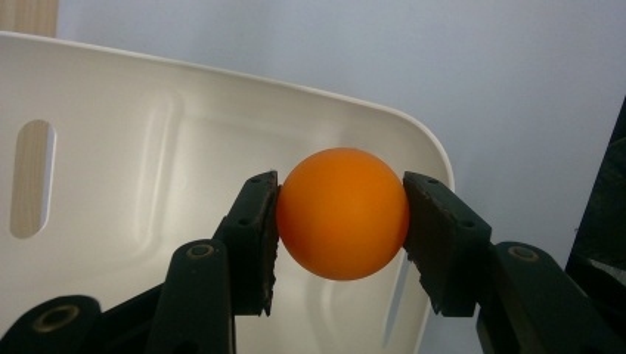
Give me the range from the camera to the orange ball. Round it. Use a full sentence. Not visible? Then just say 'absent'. The picture puts the orange ball at a depth of 8cm.
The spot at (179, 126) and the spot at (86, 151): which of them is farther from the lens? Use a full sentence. As for the spot at (179, 126) and the spot at (86, 151), the farther away is the spot at (179, 126).
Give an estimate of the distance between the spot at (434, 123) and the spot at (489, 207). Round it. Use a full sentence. The spot at (434, 123) and the spot at (489, 207) sit about 9cm from each other.
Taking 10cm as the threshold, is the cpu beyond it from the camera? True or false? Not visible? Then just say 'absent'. absent
